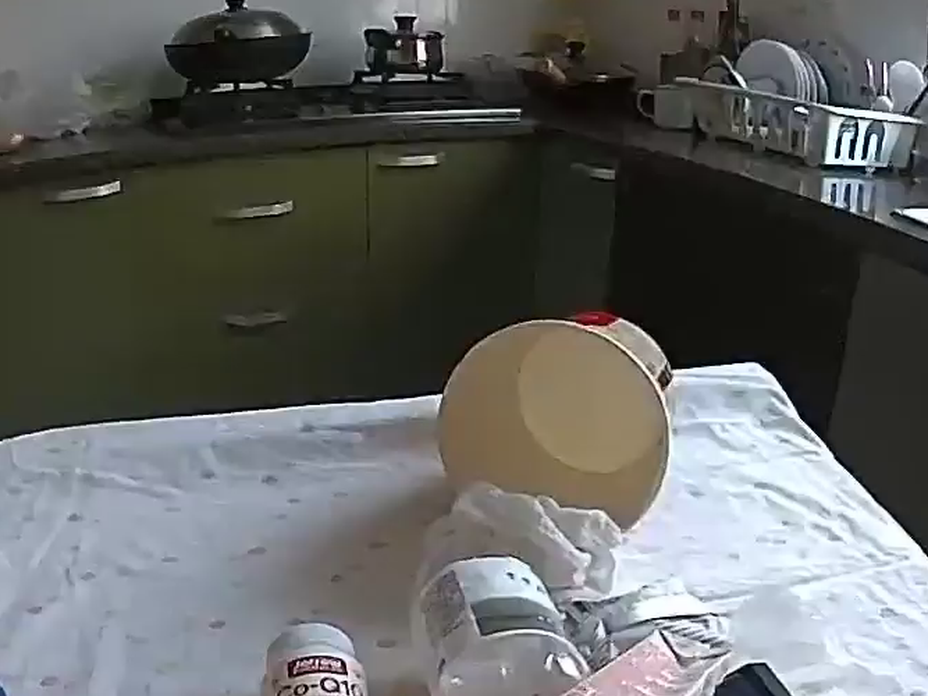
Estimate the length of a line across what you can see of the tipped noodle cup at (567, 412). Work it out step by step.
Actual span ≈ 12.8 cm
Endpoints: (444, 384), (669, 436)
Span in the image = sqrt((669 - 444)^2 + (436 - 384)^2) = 231 px
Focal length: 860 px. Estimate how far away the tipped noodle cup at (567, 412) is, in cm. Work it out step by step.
Depth = focal length * actual span / span in the image = 860 * 12.8 / 231 = 47.7 cm
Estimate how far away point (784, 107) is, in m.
1.302
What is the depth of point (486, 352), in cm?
46.0
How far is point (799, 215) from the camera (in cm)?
105.6
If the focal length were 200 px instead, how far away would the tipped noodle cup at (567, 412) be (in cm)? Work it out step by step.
Depth = focal length * actual span / span in the image = 200 * 12.8 / 231 = 11.1 cm
